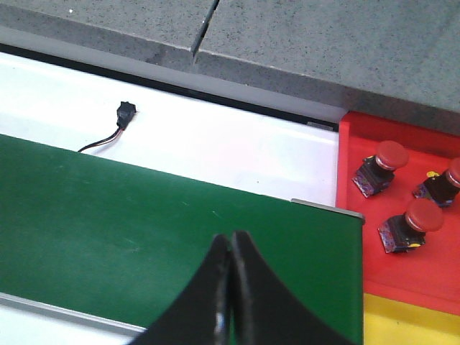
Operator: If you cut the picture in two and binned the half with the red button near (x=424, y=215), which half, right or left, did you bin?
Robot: Right
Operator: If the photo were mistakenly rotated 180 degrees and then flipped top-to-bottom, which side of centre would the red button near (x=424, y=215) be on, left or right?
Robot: Left
